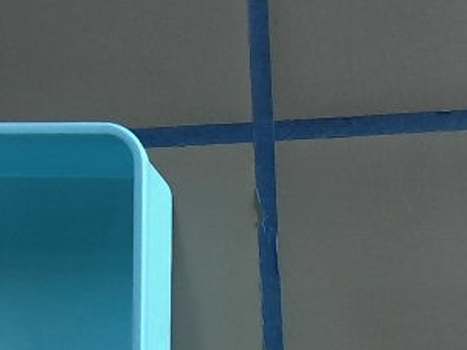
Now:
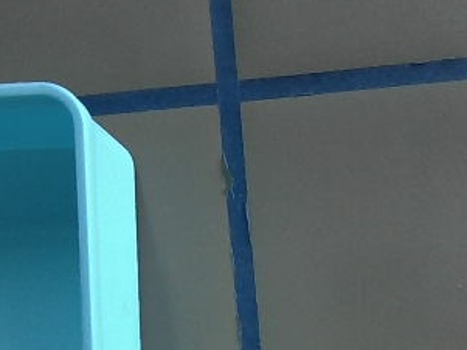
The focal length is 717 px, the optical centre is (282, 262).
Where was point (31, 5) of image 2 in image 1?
[81, 42]
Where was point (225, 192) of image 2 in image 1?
[257, 225]
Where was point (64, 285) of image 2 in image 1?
[99, 308]
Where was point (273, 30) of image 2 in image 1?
[308, 75]
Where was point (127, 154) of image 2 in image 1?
[167, 186]
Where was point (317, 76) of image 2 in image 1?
[348, 120]
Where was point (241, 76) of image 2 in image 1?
[276, 117]
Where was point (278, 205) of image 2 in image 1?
[306, 239]
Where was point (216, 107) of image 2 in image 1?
[251, 145]
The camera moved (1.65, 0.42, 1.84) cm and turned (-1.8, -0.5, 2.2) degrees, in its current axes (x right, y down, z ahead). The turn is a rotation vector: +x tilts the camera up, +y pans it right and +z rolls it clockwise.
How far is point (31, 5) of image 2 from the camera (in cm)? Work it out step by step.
In image 1: (81, 42)
Lens distortion: small
With the camera's turn undone = (81, 42) rotated by (1.8, 0.5, -2.2) degrees = (77, 26)
Disparity in x = 77 - 31 = 46 px
Pixels from centre = 77 - 282 = -205 px
Depth = (focal length · move right - pixels from centre · move ahead) / disparity = (717 · 1.65 - (-205) · 1.84) / 46 = (1183.05 - (-377.2)) / 46 = 1560.25 / 46 = 33.9 cm
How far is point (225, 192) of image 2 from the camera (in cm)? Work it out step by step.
In image 1: (257, 225)
Lens distortion: small
With the camera's turn undone = (257, 225) rotated by (1.8, 0.5, -2.2) degrees = (261, 203)
Disparity in x = 261 - 225 = 36 px
Pixels from centre = 261 - 282 = -21 px
Depth = (focal length · move right - pixels from centre · move ahead) / disparity = (717 · 1.65 - (-21) · 1.84) / 36 = (1183.05 - (-38.64)) / 36 = 1221.69 / 36 = 33.9 cm
